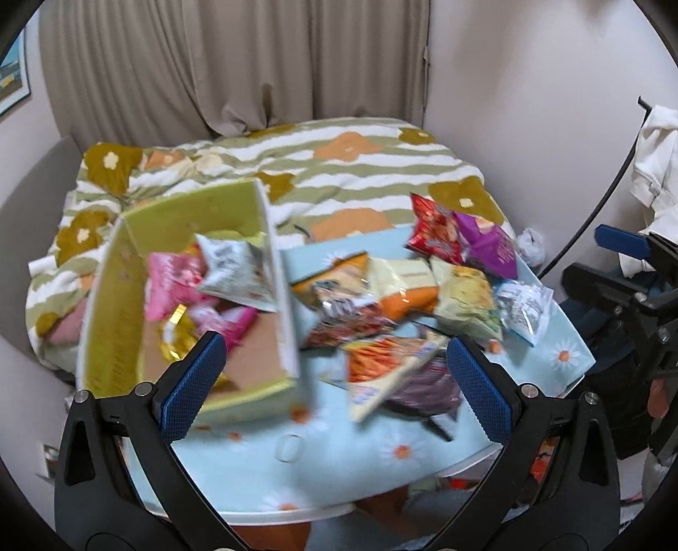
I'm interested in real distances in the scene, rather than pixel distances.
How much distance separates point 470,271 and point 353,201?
54.9 centimetres

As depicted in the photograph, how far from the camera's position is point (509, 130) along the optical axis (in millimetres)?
839

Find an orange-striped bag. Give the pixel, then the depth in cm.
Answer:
(382, 365), 24.4 cm

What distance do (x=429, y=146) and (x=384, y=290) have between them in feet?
3.24

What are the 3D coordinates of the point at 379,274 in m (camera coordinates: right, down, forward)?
(0.057, 0.014, 0.356)

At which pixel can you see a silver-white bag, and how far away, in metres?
[237, 271], 0.326 metres

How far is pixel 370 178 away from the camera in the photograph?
90.3cm

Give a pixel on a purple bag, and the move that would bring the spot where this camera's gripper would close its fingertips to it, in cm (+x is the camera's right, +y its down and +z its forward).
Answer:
(487,246), offset (23.7, -6.3, 23.4)

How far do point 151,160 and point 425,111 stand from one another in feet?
5.13

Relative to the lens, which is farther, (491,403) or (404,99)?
(404,99)

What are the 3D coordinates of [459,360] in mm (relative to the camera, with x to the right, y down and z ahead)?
(53, 42, 99)

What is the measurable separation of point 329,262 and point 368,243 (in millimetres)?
85

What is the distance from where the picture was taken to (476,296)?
30.7 centimetres

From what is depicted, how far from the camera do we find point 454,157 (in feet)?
3.34

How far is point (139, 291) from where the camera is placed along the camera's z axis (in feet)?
1.09

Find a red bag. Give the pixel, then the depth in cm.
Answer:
[437,231], 40.7 cm

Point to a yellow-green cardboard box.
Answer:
(115, 314)

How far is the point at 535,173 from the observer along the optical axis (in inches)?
30.77

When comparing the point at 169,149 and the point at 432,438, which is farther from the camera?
the point at 169,149

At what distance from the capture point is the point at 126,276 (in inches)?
12.18

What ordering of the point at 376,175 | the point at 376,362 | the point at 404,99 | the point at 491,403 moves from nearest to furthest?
the point at 491,403, the point at 376,362, the point at 376,175, the point at 404,99

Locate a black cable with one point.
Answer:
[610, 187]

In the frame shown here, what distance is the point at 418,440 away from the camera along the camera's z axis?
0.846 feet
